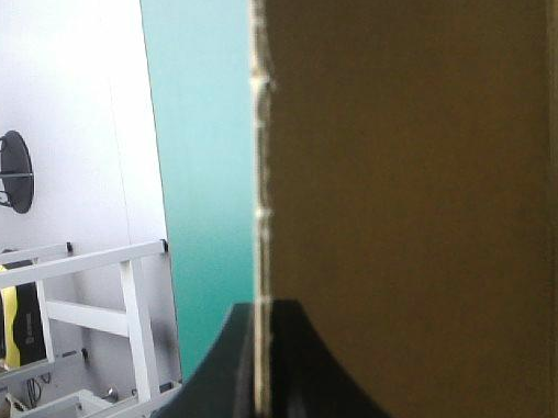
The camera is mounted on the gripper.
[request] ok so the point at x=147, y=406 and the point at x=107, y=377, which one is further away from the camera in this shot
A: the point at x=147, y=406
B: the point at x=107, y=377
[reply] B
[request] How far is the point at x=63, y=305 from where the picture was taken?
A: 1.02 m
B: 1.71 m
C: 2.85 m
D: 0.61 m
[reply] C
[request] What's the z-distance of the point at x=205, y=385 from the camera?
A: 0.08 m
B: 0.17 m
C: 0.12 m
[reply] A
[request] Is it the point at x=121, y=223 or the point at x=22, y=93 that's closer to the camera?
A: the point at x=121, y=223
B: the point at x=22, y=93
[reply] A
